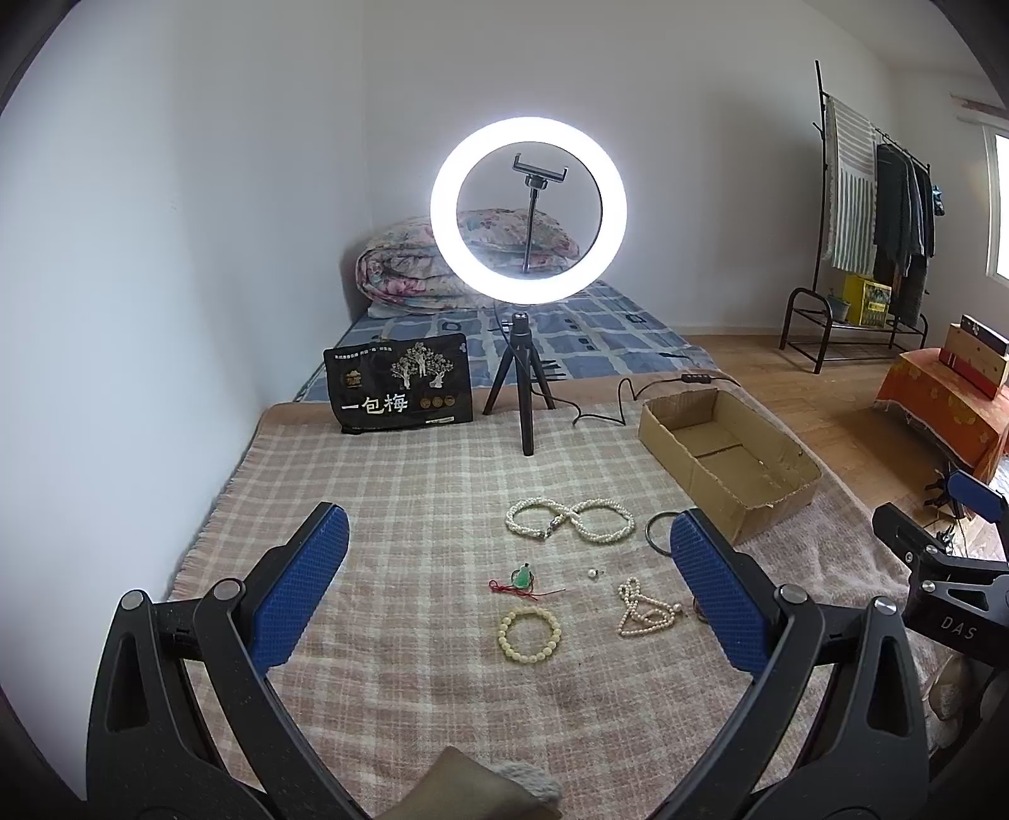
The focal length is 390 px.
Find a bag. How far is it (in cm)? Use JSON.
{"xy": [386, 383], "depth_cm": 60.4}
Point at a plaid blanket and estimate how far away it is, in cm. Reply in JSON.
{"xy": [397, 670], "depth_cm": 27.9}
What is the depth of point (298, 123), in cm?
72.1
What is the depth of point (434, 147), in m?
1.431
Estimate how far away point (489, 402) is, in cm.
67.2
